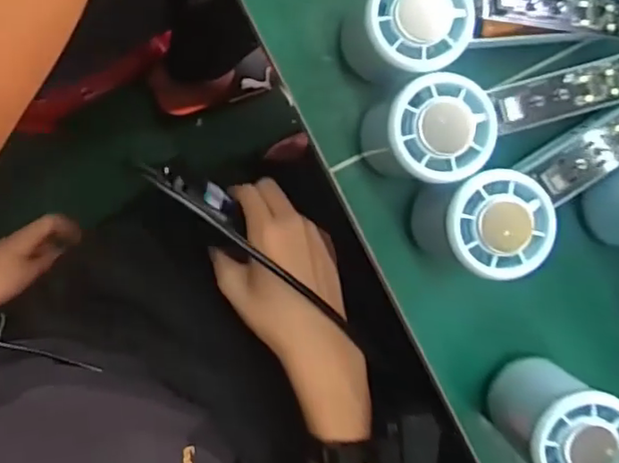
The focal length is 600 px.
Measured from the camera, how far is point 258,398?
0.499m

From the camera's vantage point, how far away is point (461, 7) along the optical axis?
0.323 meters

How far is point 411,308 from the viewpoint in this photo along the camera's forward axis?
0.398 m

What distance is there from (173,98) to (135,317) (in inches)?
24.36

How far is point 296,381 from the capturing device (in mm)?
458

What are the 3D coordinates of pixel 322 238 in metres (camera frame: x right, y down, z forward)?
(0.007, 0.005, 0.477)

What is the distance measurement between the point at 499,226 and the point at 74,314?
343 millimetres

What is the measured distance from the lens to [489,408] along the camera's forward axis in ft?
1.338

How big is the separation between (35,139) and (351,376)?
801 millimetres

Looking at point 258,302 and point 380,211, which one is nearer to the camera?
point 380,211

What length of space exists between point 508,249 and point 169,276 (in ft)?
0.858

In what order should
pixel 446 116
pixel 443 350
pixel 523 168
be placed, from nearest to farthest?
pixel 446 116 < pixel 523 168 < pixel 443 350

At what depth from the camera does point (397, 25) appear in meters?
0.319

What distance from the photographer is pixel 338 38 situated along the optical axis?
0.372 metres

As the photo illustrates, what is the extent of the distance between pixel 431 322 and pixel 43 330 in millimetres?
315

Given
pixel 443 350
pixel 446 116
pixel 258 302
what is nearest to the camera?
pixel 446 116

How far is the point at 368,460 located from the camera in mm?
456

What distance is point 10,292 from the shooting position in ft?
1.712

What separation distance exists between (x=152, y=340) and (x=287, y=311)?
0.375ft

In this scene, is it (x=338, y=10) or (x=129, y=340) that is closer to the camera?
(x=338, y=10)

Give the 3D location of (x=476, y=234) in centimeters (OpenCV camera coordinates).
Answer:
(8.5, 0.0, 33.9)

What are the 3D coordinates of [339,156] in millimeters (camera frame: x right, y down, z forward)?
(17, -47, 383)
